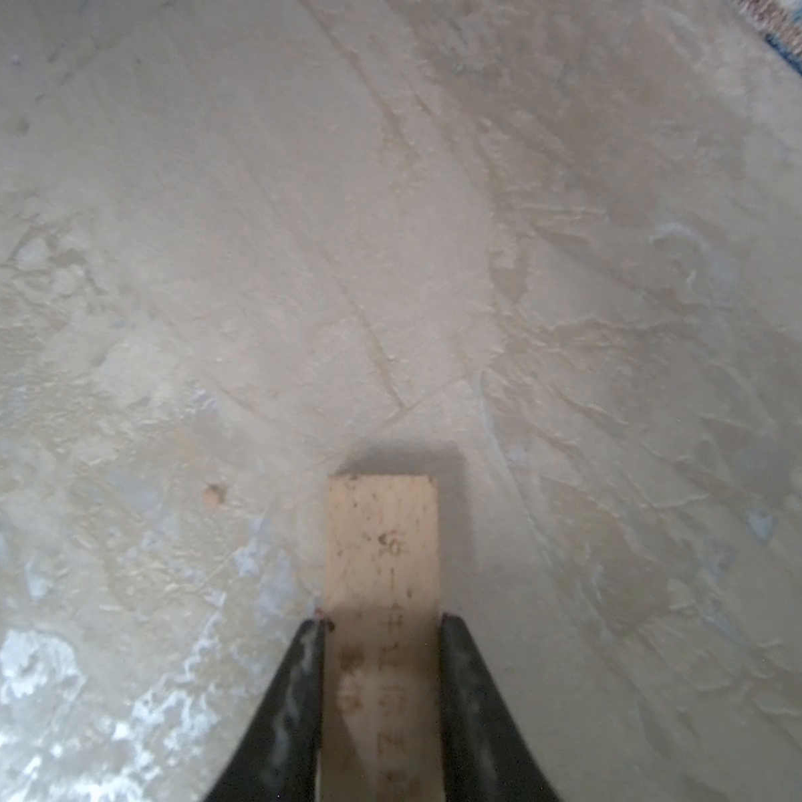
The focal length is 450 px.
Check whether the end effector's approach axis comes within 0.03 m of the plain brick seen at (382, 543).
Yes
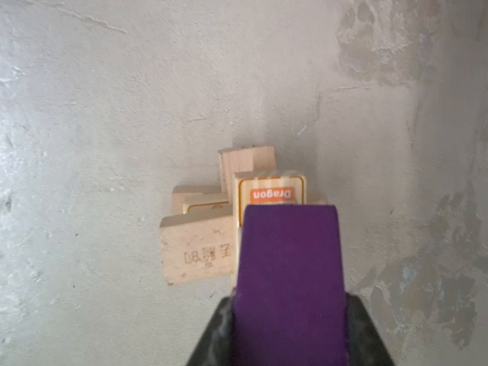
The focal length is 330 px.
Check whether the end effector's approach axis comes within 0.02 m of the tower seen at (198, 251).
No
